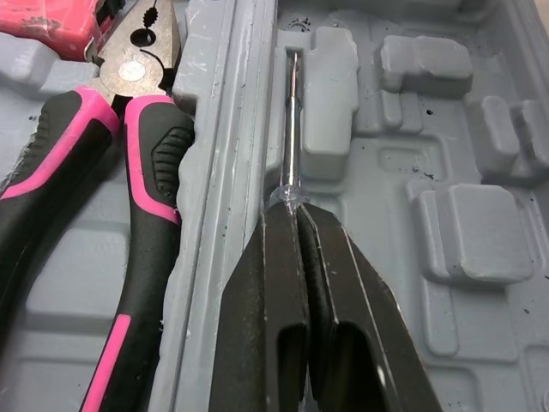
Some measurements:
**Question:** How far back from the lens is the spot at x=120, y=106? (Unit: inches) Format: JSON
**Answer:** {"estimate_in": 4.6}

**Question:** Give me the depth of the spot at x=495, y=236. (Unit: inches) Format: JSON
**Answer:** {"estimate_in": 3.9}

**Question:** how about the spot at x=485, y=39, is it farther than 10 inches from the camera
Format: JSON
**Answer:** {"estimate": false}

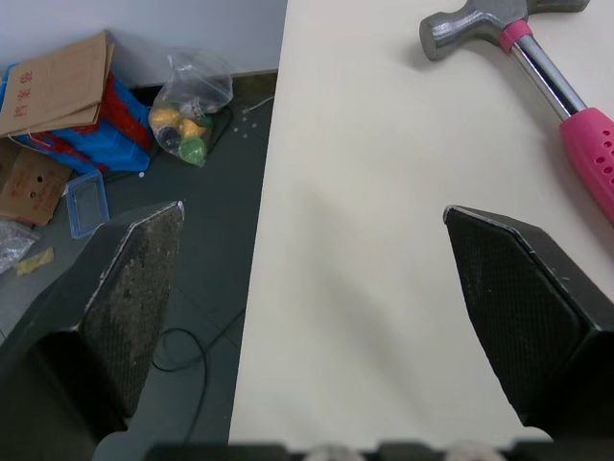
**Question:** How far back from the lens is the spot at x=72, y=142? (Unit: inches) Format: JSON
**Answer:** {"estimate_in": 39.9}

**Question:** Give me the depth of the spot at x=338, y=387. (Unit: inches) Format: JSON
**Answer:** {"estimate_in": 6.1}

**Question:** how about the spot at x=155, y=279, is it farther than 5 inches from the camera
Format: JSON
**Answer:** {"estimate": false}

